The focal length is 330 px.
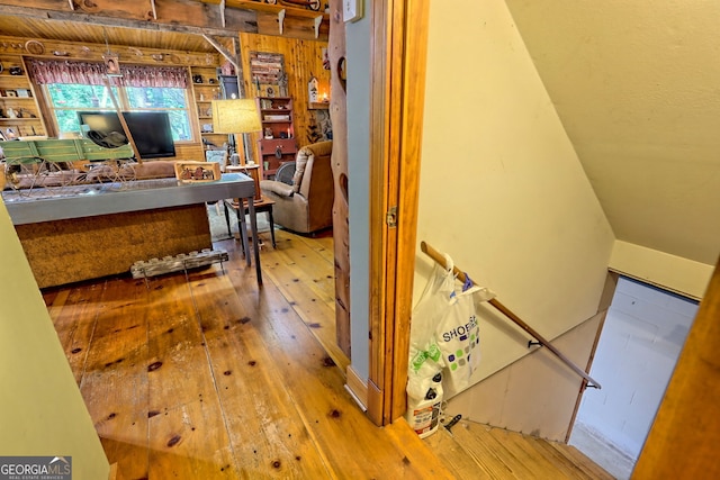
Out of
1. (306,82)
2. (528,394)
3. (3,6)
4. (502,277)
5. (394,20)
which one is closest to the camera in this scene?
(394,20)

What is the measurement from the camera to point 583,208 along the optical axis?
1928mm

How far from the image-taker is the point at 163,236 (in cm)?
263

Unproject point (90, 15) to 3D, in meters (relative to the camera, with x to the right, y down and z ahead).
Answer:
(-2.94, -2.45, 3.56)

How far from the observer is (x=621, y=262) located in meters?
2.33

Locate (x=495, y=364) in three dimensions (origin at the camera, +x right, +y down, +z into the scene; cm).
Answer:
(83, 76, 199)

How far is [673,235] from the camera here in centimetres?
188

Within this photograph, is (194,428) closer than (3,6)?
Yes

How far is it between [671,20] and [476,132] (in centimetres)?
59

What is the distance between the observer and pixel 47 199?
187cm

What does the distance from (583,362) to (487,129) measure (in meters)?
2.76

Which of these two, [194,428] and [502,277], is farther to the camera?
[502,277]

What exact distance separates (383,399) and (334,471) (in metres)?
0.29

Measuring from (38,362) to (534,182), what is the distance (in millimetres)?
1907

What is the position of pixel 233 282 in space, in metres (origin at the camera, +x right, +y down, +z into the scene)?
(-0.99, 0.33, 2.55)

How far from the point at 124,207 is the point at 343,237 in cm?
150

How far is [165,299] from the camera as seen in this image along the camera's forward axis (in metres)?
2.30

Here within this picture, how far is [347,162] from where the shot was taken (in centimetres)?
135

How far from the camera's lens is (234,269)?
2.78 metres

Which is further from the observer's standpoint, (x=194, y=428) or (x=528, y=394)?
(x=528, y=394)

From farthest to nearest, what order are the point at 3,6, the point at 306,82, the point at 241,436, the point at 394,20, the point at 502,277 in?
1. the point at 306,82
2. the point at 3,6
3. the point at 502,277
4. the point at 241,436
5. the point at 394,20

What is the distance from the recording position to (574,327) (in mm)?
2484

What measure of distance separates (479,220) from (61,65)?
324 inches
